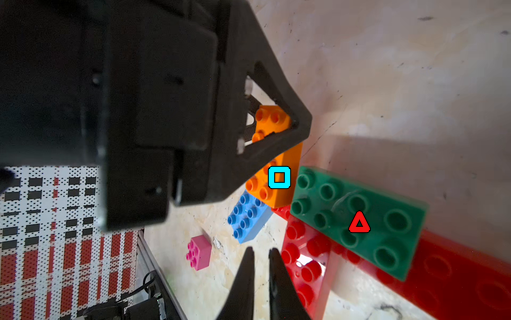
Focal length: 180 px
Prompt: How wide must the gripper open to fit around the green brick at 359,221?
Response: about 3.0 cm

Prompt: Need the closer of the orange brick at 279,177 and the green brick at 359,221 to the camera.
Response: the green brick

